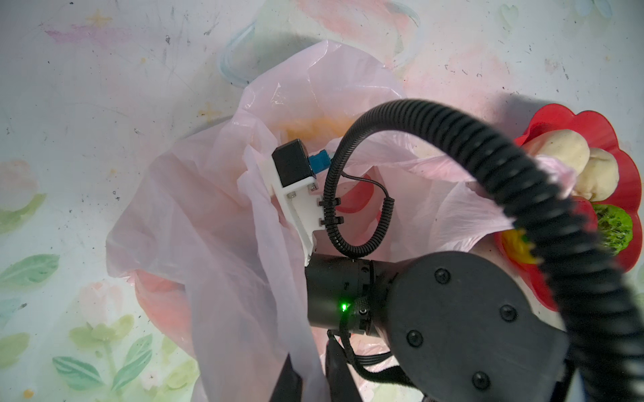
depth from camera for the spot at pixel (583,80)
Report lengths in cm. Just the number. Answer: 37.5
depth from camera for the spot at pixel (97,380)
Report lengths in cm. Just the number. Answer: 22.4
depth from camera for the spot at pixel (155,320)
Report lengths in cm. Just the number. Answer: 22.7
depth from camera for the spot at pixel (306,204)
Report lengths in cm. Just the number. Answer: 15.7
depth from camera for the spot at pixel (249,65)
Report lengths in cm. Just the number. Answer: 26.6
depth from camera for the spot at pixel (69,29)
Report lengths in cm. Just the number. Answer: 23.2
